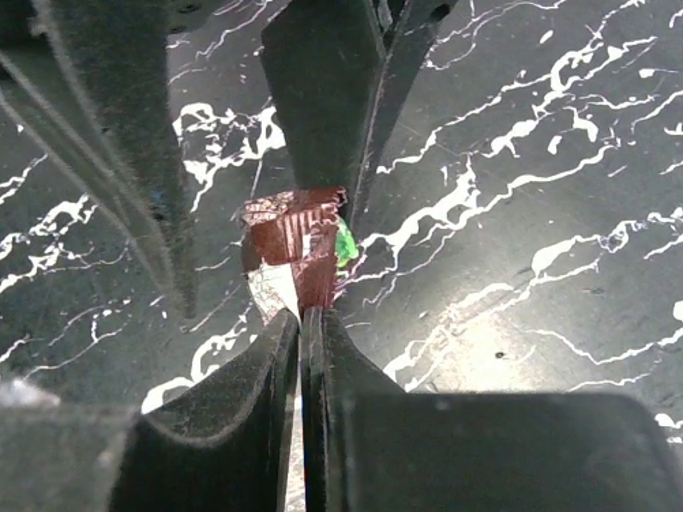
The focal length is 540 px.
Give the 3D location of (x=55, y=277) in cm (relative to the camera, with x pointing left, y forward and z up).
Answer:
(17.5, 32.3, -1.3)

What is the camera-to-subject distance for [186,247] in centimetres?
13.0

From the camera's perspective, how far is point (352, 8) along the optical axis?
0.130m

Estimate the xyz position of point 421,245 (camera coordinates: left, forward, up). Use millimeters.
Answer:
(-45, 299, 6)

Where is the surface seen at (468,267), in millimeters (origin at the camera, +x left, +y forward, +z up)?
(-69, 293, -6)

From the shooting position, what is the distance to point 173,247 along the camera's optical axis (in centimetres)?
12.6

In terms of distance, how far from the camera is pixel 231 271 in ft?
1.016

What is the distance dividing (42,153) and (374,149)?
0.284 meters

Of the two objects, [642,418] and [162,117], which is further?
[162,117]

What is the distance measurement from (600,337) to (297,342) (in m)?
0.203

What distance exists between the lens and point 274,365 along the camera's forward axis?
104 millimetres

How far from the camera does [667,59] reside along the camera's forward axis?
306 millimetres

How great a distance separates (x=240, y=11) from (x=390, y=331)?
22.9cm

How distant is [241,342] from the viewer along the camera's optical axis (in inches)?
11.78

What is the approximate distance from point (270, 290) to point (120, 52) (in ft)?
0.240

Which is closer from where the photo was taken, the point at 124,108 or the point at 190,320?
the point at 124,108

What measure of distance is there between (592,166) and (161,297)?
10.05 inches

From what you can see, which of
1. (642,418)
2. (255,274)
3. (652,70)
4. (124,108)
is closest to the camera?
(642,418)

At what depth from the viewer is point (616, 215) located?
0.290 meters

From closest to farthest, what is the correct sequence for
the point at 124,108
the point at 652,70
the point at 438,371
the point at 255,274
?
the point at 124,108
the point at 255,274
the point at 438,371
the point at 652,70

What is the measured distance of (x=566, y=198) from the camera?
11.63 inches

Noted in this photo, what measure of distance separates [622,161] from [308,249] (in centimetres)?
23.2

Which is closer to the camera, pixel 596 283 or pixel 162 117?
pixel 162 117
